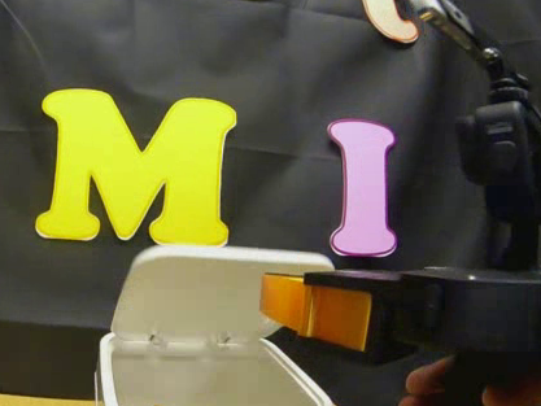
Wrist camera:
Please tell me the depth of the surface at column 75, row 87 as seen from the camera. Roughly 63.4 cm.
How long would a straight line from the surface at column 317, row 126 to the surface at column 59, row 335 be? Estimated: 66.1 cm.
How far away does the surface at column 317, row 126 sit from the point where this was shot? Approximately 85.0 cm.
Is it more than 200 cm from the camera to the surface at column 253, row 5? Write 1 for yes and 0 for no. 0
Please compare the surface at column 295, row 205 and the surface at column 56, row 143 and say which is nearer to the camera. The surface at column 56, row 143 is closer.
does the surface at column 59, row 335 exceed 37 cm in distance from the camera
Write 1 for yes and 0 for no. 1
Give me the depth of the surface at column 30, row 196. Roughly 57.3 cm from the viewpoint.
